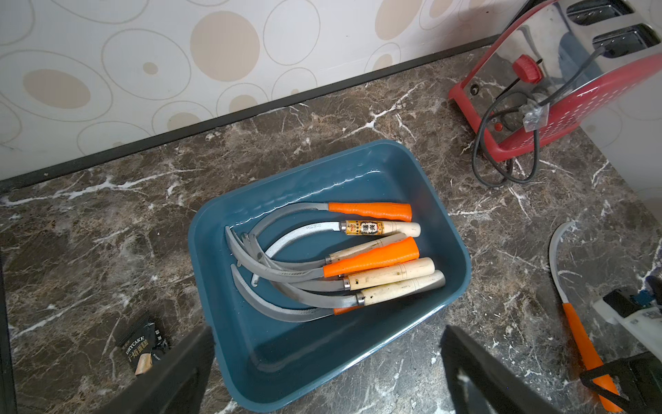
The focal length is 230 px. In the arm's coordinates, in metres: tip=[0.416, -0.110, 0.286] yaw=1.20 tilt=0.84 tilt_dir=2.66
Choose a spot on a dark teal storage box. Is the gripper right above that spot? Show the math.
Dark teal storage box: pixel (277, 358)
Where the gripper would land: (306, 310)
Gap right in the image ~ -0.038 m
Gap up in the image ~ -0.056 m
Image right, in the arm's axes = (cos(yaw), sin(yaw)) = (cos(1.20), sin(1.20)) = (0.362, 0.932)
Image up, in the arm's axes = (-sin(yaw), cos(yaw)) = (-0.932, 0.362)
Move = gap right * image right + gap up * image up = -0.038 * (0.362, 0.932) + (-0.056) * (-0.932, 0.362) = (0.038, -0.056) m
New position = tip + move = (0.416, -0.110) + (0.038, -0.056) = (0.454, -0.166) m
Length of the move = sqrt(0.038**2 + (-0.056)**2) = 0.068 m
Lined up (within 0.02 m)? 0.068 >= 0.02, so no
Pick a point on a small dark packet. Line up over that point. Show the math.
Small dark packet: pixel (143, 344)
Where the gripper would land: (306, 310)
Gap right in the image ~ -0.205 m
Gap up in the image ~ -0.033 m
Image right, in the arm's axes = (cos(yaw), sin(yaw)) = (cos(1.20), sin(1.20)) = (0.362, 0.932)
Image up, in the arm's axes = (-sin(yaw), cos(yaw)) = (-0.932, 0.362)
Move = gap right * image right + gap up * image up = -0.205 * (0.362, 0.932) + (-0.033) * (-0.932, 0.362) = (-0.043, -0.203) m
New position = tip + move = (0.416, -0.110) + (-0.043, -0.203) = (0.373, -0.313) m
Length of the move = sqrt((-0.043)**2 + (-0.203)**2) = 0.208 m
Already lined up (within 0.02 m)? 0.208 >= 0.02, so no
